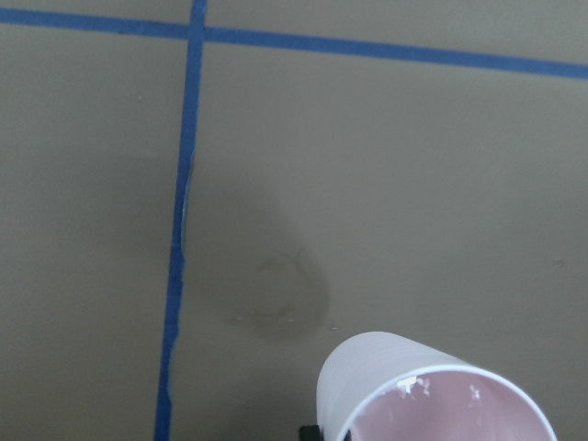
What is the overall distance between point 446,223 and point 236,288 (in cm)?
14.5

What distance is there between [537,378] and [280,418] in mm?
175

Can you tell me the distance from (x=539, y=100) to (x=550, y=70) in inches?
0.87

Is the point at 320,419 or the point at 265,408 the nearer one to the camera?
the point at 320,419

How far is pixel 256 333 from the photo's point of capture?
0.28 m

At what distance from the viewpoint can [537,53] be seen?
0.29 metres

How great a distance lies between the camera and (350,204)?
279 mm

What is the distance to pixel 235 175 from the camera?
0.28m

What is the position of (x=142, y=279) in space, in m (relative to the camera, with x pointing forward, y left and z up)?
(0.272, 0.096, -0.036)

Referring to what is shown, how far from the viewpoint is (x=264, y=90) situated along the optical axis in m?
0.28

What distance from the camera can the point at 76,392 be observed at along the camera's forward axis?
0.884 ft

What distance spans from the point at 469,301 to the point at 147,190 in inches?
8.77

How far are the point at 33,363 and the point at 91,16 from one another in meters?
0.22

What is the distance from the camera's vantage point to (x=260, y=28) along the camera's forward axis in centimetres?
27.5

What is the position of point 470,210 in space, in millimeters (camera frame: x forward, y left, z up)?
(284, -117, 8)

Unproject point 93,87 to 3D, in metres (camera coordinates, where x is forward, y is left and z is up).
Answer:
(0.269, 0.127, 0.085)

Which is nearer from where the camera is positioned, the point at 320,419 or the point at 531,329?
the point at 320,419

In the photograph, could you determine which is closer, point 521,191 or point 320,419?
point 320,419

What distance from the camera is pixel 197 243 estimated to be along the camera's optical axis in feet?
0.90

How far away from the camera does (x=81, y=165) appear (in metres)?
0.27

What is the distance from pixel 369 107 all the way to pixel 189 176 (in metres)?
0.12
